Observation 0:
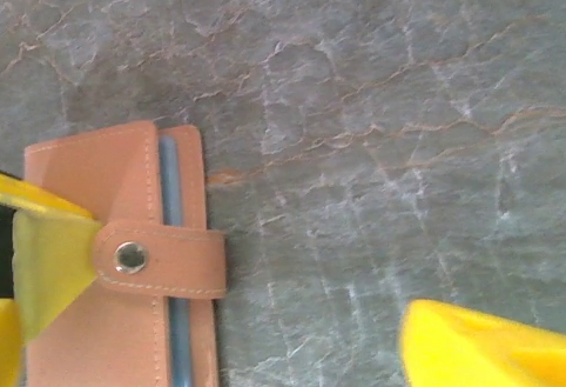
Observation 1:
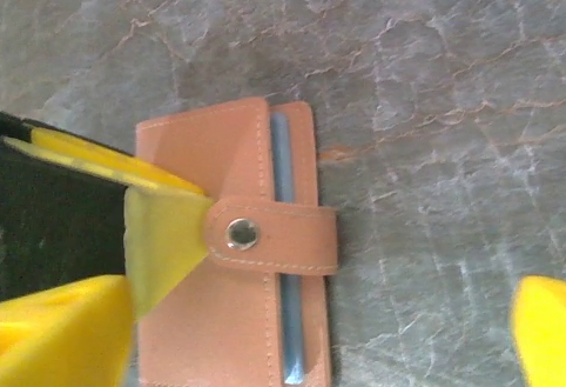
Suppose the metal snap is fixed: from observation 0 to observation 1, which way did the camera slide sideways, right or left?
Left.
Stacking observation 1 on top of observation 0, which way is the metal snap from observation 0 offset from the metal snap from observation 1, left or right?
Left.
